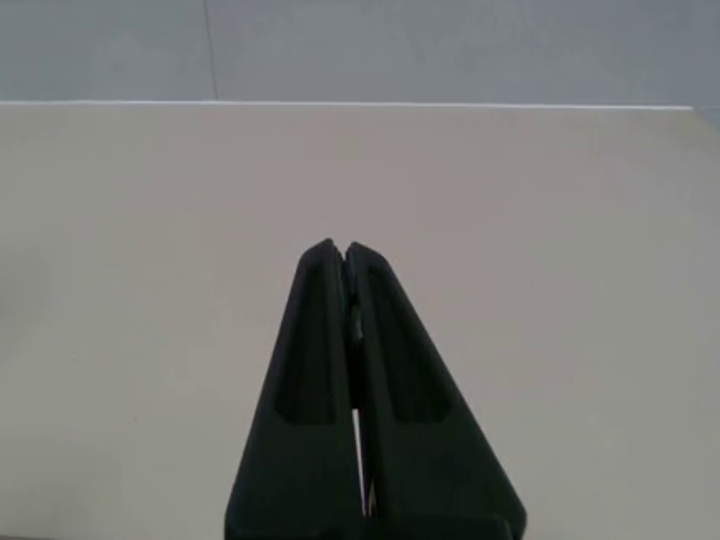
Point (275, 123) — depth, in inches? Leave out the unit.

26.1

Find the real distance, not the image one, between point (665, 132) and point (246, 346). I need it in inches. Leave out the unit.

21.9

Which sits closer to the camera, point (246, 346) or point (461, 125), in this frame?

point (246, 346)

